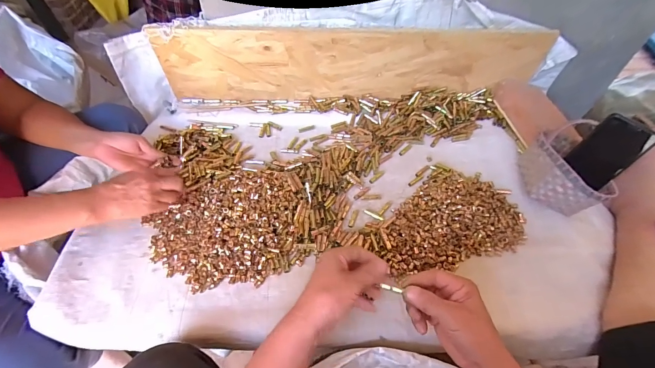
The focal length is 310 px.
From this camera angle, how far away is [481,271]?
0.514 meters

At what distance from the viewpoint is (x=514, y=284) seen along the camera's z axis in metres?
0.505

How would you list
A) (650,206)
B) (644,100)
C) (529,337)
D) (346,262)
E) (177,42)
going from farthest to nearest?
(644,100), (177,42), (650,206), (529,337), (346,262)

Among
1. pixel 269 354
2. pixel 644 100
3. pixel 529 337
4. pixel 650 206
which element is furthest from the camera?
pixel 644 100

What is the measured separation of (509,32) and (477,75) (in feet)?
0.365

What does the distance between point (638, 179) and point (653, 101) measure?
806 millimetres

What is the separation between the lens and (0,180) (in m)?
0.576

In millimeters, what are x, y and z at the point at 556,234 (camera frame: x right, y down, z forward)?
(406, 89, 541)

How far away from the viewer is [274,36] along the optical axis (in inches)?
26.22

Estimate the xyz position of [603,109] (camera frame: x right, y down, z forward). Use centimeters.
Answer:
(109.6, -29.7, 121.3)

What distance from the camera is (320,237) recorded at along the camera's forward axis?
1.791ft

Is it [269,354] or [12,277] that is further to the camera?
[12,277]

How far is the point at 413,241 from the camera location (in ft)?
1.749

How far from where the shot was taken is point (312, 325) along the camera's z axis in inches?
13.16

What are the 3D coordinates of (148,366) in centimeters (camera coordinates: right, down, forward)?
(-20.8, 21.1, 35.4)

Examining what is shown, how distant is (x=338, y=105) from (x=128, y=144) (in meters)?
0.480

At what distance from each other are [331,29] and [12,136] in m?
0.690

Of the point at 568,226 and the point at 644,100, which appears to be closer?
the point at 568,226

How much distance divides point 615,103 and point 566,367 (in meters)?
0.984

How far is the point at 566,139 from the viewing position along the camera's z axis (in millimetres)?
597

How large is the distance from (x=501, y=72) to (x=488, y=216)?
1.338 ft

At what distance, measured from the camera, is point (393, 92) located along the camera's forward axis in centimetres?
77.6

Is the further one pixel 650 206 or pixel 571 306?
pixel 650 206
